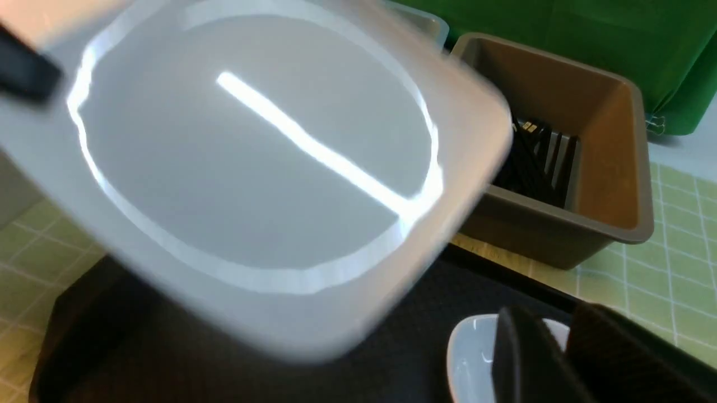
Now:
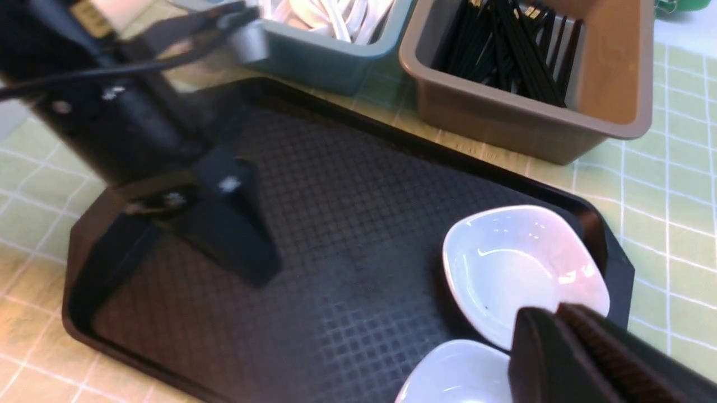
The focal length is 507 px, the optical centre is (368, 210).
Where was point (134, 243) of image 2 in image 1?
[120, 321]
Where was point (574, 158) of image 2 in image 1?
[576, 263]
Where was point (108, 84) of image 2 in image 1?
moved
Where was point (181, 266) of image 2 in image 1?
[167, 349]
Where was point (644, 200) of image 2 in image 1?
[649, 310]
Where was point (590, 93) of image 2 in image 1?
[588, 202]
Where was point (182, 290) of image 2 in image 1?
[164, 374]
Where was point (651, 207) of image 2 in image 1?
[657, 317]
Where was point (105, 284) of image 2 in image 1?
[82, 363]
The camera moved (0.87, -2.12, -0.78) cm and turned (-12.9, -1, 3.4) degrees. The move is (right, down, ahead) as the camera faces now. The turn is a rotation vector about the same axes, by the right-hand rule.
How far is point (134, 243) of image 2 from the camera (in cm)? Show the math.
Same point in image 1: (120, 321)
Lens distortion: small
With the camera's turn undone = (120, 321) rotated by (12.9, 1, -3.4) degrees = (141, 218)
Shift in y = 218 - 243 = -25 px
Pixels from centre = 218 - 210 = 8 px
Depth = (focal length * move down - pixels from centre * move ahead) / shift = (507 * (-2.12) - 8 * (-0.78)) / (-25) = (-1074.84 - (-6.24)) / (-25) = -1068.6 / (-25) = 42.7 cm
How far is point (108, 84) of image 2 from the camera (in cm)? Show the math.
Same point in image 1: it moved, so can't triangulate
Estimated depth ≈ 23.3 cm
